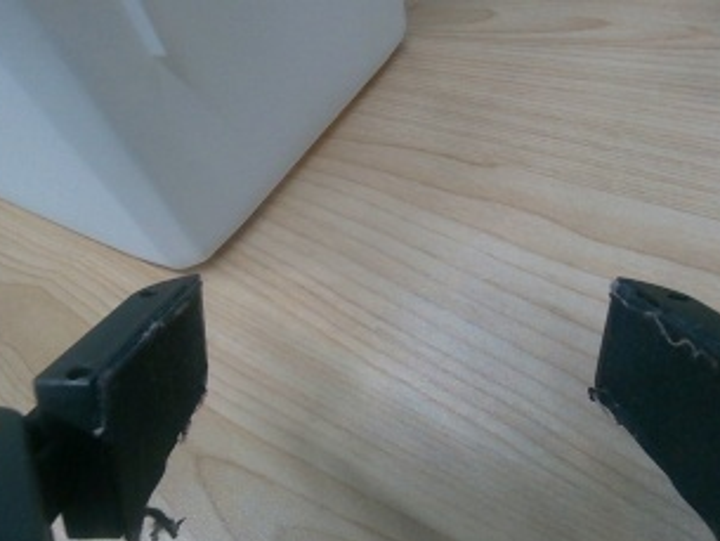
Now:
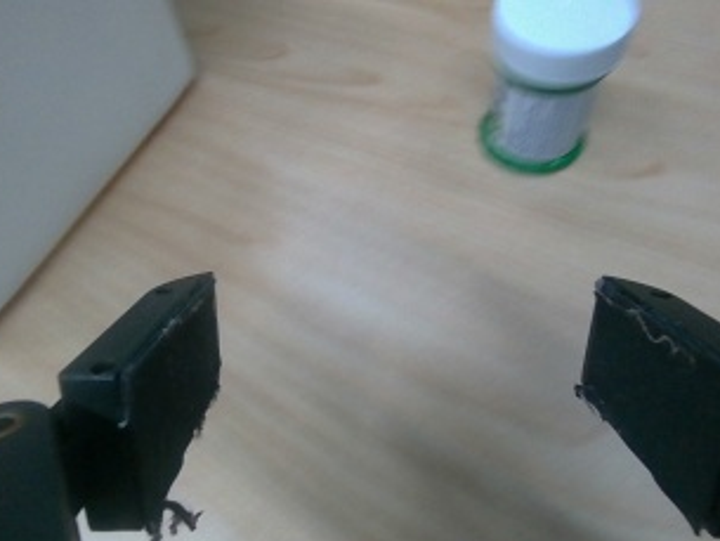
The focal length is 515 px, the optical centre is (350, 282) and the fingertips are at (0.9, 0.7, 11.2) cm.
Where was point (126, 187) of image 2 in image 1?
[346, 132]
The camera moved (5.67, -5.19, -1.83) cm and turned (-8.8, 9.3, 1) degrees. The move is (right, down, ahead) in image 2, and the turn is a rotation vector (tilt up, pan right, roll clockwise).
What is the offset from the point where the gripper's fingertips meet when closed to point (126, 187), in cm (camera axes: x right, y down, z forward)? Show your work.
In image 1: (346, 132)
Lens distortion: small
With the camera's turn undone = (346, 132) rotated by (8.8, -9.3, -1) degrees = (255, 39)
Parallax in y = 39 - 187 = -148 px
Pixels from centre = 39 - 282 = -243 px
Depth = (focal length * move down - pixels from centre * move ahead) / parallax = (515 * (-5.19) - (-243) * (-1.83)) / (-148) = (-2672.85 - 444.69) / (-148) = -3117.54 / (-148) = 21.1 cm
Right of the camera = (x - centre x) * depth / focal length = (126 - 350) * 21.1 / 515 = -9.2 cm
Down from the camera = (y - centre y) * depth / focal length = (187 - 282) * 21.1 / 515 = -3.9 cm
From the fingertips = (right, down, depth) - fingertips = (-9.2, -3.9, 21.1) - (0.9, 0.7, 11.2) = (-10.1, -4.6, 9.9) cm
Would closing now pinch that exact spot? no
